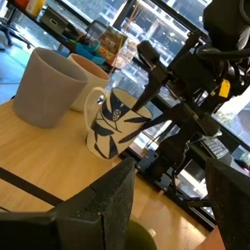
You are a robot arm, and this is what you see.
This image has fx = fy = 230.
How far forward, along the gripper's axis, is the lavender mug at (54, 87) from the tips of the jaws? 21.8 cm
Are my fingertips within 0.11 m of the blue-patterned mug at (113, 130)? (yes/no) no
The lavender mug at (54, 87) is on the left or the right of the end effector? left
